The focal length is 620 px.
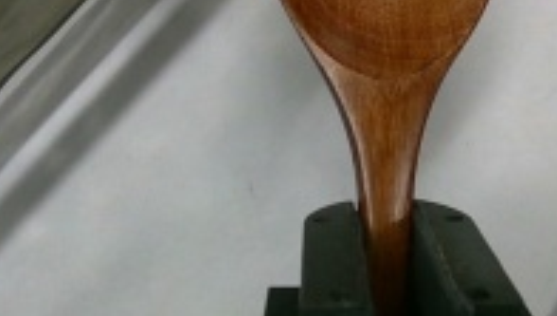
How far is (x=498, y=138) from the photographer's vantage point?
0.134m

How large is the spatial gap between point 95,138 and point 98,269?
29 mm

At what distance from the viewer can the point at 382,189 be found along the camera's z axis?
0.090m

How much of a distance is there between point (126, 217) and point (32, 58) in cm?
4.1

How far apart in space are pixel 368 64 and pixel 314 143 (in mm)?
51

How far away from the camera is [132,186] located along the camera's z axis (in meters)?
0.138

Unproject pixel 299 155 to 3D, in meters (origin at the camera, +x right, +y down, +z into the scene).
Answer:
(0.005, 0.000, 0.136)

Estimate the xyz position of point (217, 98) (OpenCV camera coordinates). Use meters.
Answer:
(-0.013, -0.013, 0.139)

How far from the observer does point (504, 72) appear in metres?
0.136

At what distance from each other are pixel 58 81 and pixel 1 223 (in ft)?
0.109

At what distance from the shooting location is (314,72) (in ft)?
0.456

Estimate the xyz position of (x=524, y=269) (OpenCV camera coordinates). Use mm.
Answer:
(54, 24, 129)

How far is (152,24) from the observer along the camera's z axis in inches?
5.62

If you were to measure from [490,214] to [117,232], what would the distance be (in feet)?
0.266

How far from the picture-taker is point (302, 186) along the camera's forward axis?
135mm

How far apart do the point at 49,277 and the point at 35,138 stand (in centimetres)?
3.1

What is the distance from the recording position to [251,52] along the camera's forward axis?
0.141 meters

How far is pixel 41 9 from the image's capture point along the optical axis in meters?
0.131
